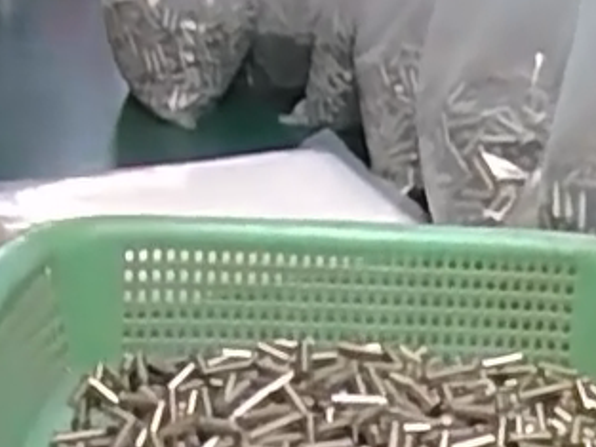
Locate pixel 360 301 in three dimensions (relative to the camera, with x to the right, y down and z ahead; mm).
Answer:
(29, 36, 528)

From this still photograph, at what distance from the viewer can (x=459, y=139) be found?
0.663 meters

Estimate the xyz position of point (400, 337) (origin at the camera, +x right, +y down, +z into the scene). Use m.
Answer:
(0.048, 0.053, 0.533)

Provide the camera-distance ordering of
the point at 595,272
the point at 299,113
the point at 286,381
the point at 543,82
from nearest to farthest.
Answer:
the point at 286,381
the point at 595,272
the point at 543,82
the point at 299,113

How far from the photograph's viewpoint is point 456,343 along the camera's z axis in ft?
1.755

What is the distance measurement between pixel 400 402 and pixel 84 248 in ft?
0.527

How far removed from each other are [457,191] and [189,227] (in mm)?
207

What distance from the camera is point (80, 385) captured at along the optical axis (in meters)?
0.498

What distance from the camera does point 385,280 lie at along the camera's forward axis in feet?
1.722

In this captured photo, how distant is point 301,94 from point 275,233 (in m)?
0.408

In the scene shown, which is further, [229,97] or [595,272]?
[229,97]

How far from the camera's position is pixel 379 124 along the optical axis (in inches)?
31.19

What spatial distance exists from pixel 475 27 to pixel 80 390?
0.330m

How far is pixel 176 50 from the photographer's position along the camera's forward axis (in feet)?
2.984

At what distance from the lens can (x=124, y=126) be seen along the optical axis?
1073 mm

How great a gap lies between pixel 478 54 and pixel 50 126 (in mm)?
567

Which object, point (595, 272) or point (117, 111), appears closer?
point (595, 272)

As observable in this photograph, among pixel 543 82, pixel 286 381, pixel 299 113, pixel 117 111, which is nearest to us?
pixel 286 381

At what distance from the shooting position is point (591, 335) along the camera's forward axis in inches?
20.47

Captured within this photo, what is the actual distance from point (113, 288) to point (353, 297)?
0.351 ft

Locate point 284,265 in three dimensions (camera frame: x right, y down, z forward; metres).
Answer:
(-0.006, 0.019, 0.526)

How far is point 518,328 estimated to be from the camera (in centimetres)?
53.1
